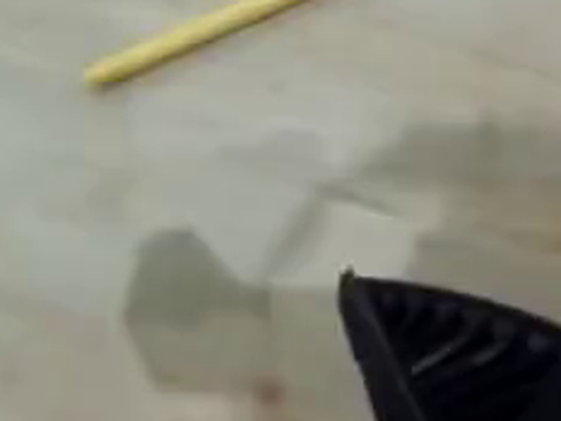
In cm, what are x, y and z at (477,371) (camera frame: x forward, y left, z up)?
(15.0, -3.1, -2.6)

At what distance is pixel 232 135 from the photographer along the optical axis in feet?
1.206

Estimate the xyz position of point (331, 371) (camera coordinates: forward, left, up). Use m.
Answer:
(0.360, -0.019, -0.065)

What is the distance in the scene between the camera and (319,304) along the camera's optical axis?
1.184 feet

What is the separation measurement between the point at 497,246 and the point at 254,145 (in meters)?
0.101

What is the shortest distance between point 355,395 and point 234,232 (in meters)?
0.081

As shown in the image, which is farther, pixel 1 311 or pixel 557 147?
pixel 1 311

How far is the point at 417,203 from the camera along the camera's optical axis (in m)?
0.357

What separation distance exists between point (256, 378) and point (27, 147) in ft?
0.463

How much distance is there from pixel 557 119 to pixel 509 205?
3.7 cm

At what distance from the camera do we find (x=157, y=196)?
37.1 centimetres

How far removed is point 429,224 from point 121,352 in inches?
5.39

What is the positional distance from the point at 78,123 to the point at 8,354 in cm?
10.7

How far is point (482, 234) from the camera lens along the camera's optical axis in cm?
35.4

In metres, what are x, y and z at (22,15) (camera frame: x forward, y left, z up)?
(0.382, 0.115, 0.088)

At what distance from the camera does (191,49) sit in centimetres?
37.1

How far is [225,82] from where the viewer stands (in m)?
0.369

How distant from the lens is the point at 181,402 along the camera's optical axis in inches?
14.44

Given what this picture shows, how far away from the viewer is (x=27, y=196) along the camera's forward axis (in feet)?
1.242
